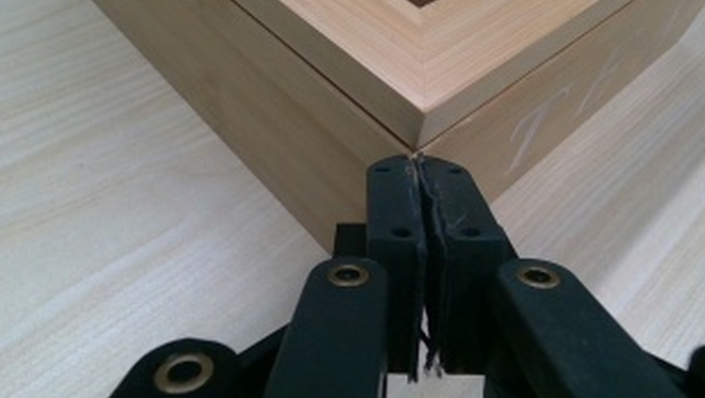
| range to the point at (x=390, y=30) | 0.094 metres |
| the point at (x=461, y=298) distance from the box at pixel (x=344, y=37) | 0.051 metres |
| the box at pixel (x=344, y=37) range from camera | 0.092 metres |
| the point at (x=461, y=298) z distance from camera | 0.078 metres |
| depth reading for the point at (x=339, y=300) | 0.066 metres |
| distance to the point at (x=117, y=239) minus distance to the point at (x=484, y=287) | 0.095 metres |
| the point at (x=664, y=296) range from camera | 0.173 metres |
